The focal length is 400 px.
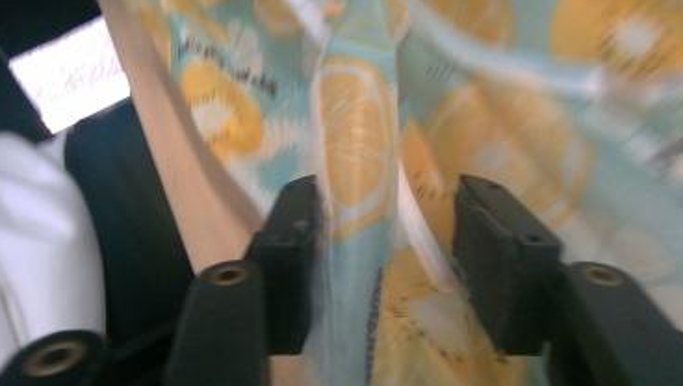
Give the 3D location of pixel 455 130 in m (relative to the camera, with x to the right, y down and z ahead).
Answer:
(0.036, -0.019, 0.125)

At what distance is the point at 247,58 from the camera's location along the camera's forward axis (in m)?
0.161

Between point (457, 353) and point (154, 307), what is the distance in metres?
0.176

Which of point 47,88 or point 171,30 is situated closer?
point 171,30

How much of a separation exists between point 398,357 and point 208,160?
114 mm

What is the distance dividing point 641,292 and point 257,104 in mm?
135

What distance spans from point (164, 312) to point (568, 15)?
227 millimetres

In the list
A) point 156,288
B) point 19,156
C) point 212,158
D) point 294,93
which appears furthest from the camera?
point 19,156

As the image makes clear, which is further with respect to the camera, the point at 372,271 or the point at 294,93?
the point at 294,93

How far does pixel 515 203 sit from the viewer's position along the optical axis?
0.267ft

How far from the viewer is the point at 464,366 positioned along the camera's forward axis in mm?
111

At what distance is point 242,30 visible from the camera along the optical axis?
0.162 metres

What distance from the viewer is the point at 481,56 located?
0.122 m

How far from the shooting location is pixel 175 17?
16.3cm

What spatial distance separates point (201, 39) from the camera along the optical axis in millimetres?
164

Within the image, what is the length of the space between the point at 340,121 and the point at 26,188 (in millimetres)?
246

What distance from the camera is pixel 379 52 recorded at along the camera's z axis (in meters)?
0.106

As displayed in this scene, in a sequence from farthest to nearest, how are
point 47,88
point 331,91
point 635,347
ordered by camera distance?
point 47,88 → point 331,91 → point 635,347

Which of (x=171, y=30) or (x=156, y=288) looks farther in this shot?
(x=156, y=288)

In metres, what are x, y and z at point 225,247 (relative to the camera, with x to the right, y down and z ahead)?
(-0.046, 0.022, 0.161)

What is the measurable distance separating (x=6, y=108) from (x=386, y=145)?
1.466ft

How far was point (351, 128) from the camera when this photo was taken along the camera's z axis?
9.4 centimetres

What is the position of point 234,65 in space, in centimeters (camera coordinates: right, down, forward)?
(-4.3, -5.1, 16.2)
